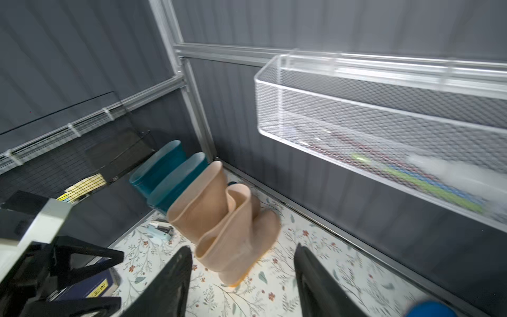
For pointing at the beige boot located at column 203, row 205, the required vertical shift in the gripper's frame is down.
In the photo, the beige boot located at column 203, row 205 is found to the left of the gripper.
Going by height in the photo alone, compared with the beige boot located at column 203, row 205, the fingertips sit lower.
